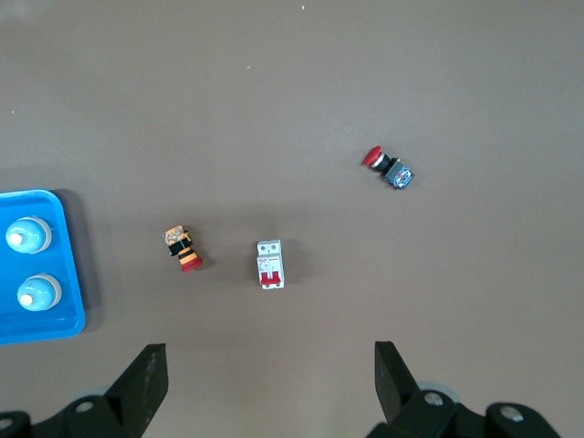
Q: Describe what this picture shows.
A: A robot gripper's two black fingers are over a plain grey surface with three small toy-like figures lying on it and a blue tray on the left holding two rounded light-blue objects.
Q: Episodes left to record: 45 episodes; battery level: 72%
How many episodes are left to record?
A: 45 episodes
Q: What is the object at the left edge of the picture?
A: A blue tray
Q: Next, the distance between the bells located at [28, 235] and the spot at [310, 140]. Report lengths in centimetres.
A: Roughly 49.7 centimeters in a straight line.
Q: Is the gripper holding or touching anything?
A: No, the gripper is open and isn't holding or touching anything.
